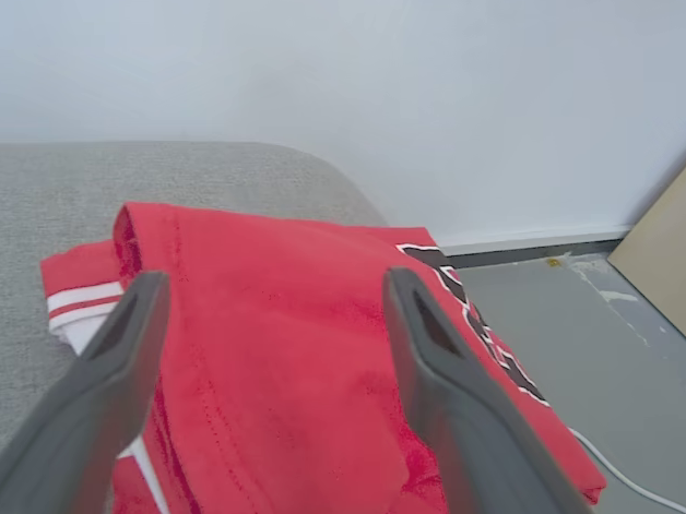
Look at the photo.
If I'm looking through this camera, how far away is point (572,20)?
roughly 649 millimeters
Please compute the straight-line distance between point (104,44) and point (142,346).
roughly 447 millimeters
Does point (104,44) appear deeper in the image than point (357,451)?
yep
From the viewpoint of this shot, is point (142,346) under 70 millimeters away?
nope
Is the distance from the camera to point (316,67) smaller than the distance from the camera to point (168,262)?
nope
